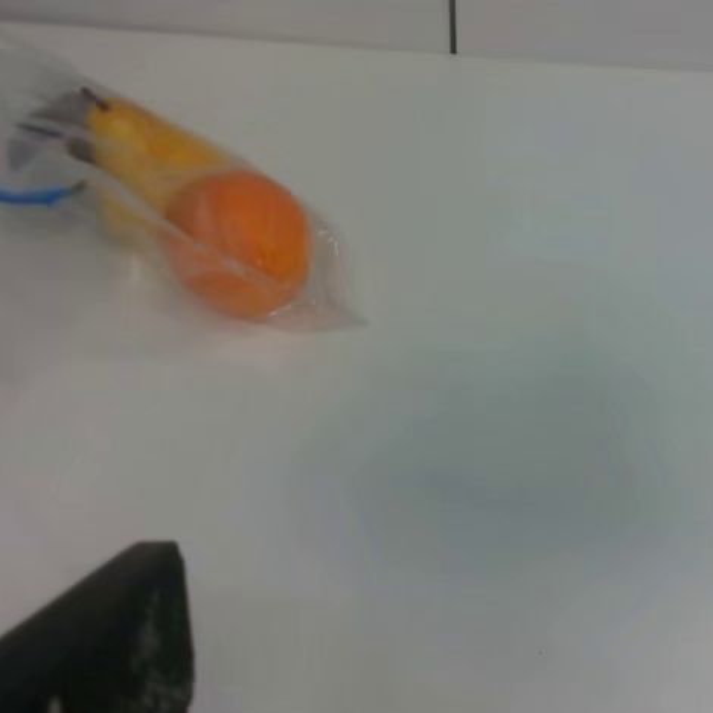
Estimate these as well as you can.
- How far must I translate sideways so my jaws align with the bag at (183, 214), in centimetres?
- 14.9 centimetres left
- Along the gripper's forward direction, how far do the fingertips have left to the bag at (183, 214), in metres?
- 0.381 metres
